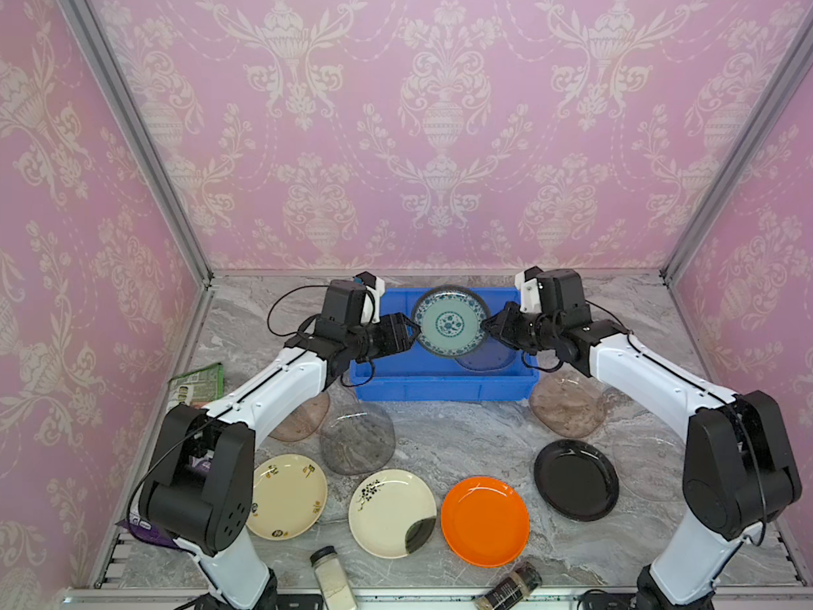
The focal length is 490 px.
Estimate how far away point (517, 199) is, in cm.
110.1
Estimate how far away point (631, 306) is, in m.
1.171
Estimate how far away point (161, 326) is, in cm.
109.9
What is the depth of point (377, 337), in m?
0.801
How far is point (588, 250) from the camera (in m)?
1.226
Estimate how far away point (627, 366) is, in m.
0.606
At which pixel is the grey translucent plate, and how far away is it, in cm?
(357, 437), 95.6 cm
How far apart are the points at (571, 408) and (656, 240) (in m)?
0.509
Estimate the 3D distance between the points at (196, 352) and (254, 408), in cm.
66.7
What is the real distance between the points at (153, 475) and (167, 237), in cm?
79.2
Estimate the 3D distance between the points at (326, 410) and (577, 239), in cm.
72.3
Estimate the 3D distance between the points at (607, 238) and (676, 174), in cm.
20.3
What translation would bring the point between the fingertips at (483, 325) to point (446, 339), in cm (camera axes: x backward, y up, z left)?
0.5, -2.7, 7.1
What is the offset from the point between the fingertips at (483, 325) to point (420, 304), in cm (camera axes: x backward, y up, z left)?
-2.0, 4.0, 12.0
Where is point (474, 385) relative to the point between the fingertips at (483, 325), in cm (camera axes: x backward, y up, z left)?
-5.8, -12.0, 1.1
